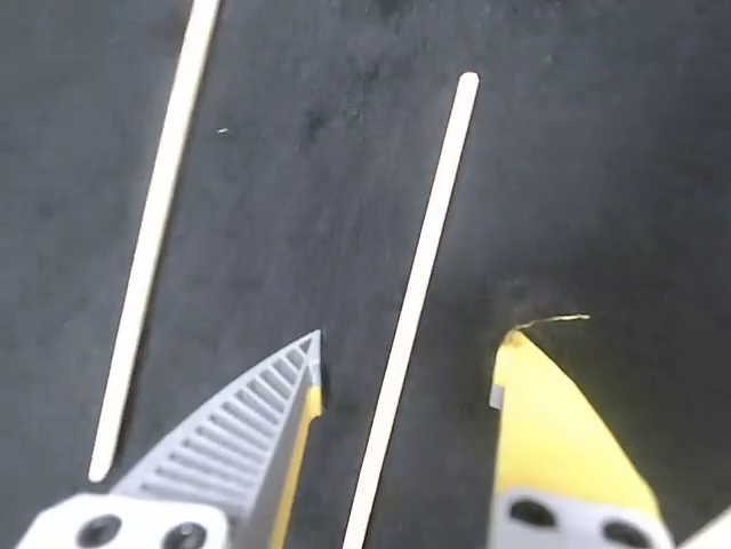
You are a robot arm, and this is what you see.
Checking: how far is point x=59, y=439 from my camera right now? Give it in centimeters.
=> 17.2 centimeters
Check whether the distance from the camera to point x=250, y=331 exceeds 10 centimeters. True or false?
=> True
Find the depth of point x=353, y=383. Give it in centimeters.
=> 16.7 centimeters
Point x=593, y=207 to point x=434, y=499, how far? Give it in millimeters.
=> 105 millimeters
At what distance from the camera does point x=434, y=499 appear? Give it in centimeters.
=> 16.8 centimeters
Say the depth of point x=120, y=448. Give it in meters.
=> 0.172 meters
